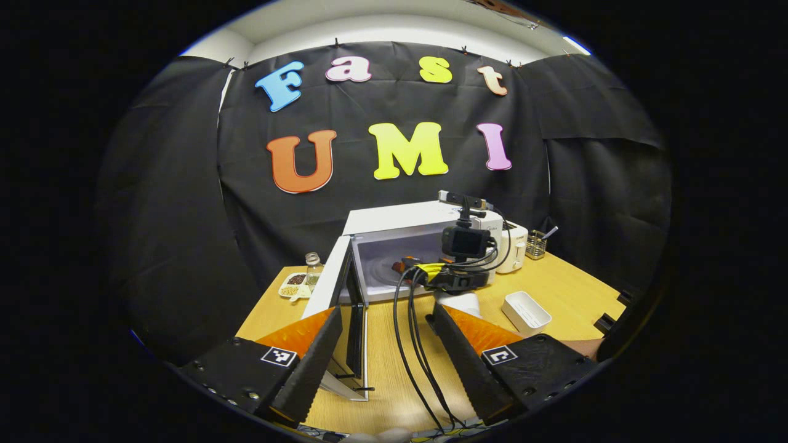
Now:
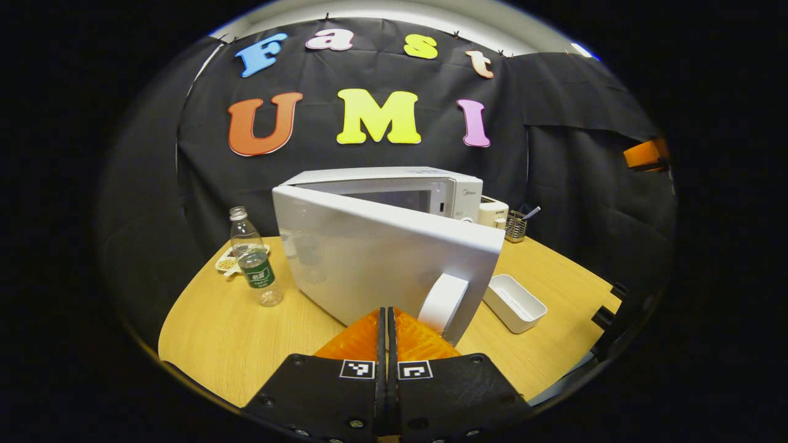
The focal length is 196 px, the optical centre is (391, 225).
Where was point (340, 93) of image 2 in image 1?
[370, 129]
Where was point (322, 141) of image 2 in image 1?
[360, 177]
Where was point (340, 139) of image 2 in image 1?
[376, 175]
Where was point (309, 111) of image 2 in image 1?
[344, 148]
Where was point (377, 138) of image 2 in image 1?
[409, 171]
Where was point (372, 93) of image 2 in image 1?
[399, 126]
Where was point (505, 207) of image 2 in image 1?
[525, 232]
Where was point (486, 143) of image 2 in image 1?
[508, 165]
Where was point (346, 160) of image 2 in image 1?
[384, 194]
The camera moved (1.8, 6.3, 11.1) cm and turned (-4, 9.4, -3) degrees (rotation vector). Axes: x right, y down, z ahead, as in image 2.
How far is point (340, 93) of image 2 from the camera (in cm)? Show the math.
In image 1: (370, 129)
Lens distortion: too large to triangulate
Depth ≈ 60.0 cm
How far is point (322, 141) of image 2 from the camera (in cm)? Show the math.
In image 1: (360, 177)
Lens distortion: too large to triangulate
Depth ≈ 64.4 cm
